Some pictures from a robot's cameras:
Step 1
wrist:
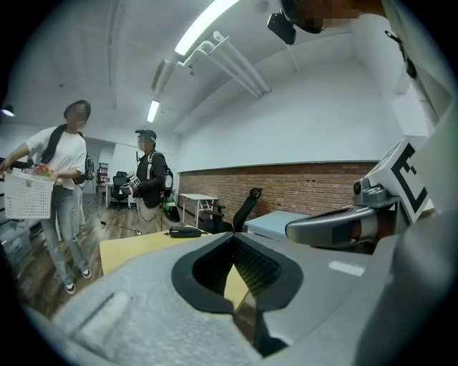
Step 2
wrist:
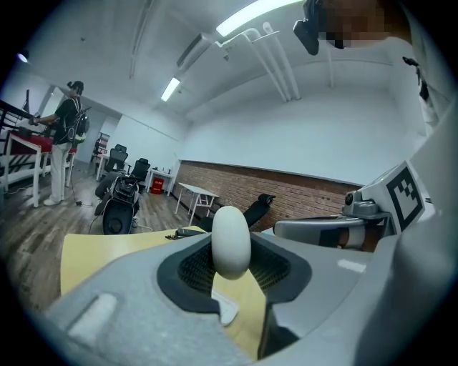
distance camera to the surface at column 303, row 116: 134 cm
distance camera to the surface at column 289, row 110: 151 cm
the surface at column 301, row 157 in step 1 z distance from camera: 121 cm
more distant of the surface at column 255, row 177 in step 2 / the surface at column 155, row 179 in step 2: The surface at column 155, row 179 in step 2
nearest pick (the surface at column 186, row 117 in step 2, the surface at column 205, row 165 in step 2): The surface at column 205, row 165 in step 2
